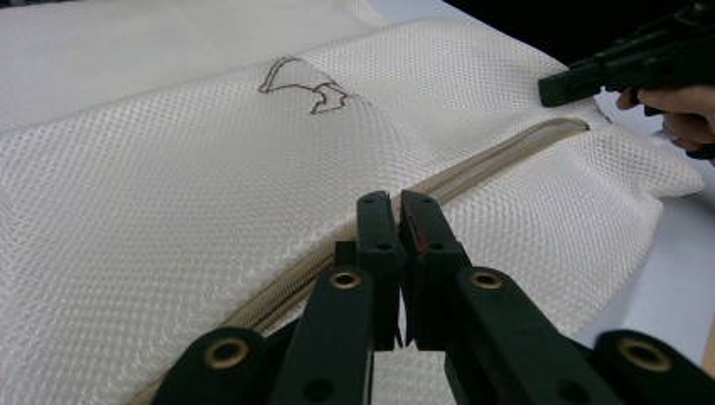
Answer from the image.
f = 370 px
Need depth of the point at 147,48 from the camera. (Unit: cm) approximately 32.0cm
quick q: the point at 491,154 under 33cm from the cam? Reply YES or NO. YES
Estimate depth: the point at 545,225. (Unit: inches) approximately 7.5in
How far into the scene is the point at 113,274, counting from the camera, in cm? approximately 15.2cm
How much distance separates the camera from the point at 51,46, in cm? approximately 29.3cm
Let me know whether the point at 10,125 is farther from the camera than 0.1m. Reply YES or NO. YES
